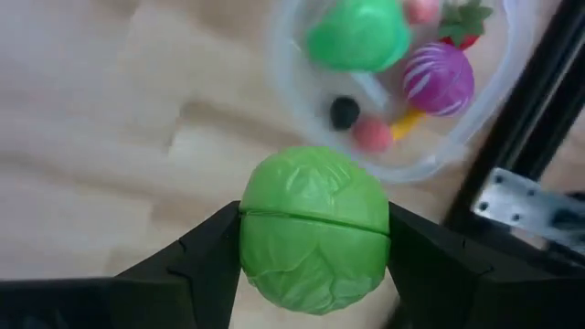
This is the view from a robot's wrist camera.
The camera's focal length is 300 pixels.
In image terms, to be aligned with the gripper, the dark frame rail located at (521, 119) must travel to the left.
Compared with the dark frame rail located at (521, 119), the green toy cabbage located at (313, 228) sits to the left in the photo.
The vertical direction in the picture that takes the green toy cabbage located at (313, 228) to the dark frame rail located at (521, 119) is up.
toward the tupperware located at (416, 164), the camera-relative depth direction for the green toy cabbage located at (313, 228): farther
If the robot picked up the small dark ball located at (345, 111), it would carry it to the dark frame rail located at (521, 119) by moving it to the right in the frame.
Looking at the image, the green toy cabbage located at (313, 228) is positioned relative to the tupperware located at (416, 164) in this vertical direction: down.
The green toy cabbage located at (313, 228) sits, compared with the tupperware located at (416, 164), to the left in the photo.
Pushing the dark frame rail located at (521, 119) to the green toy cabbage located at (313, 228) moves it, in depth from the camera, closer
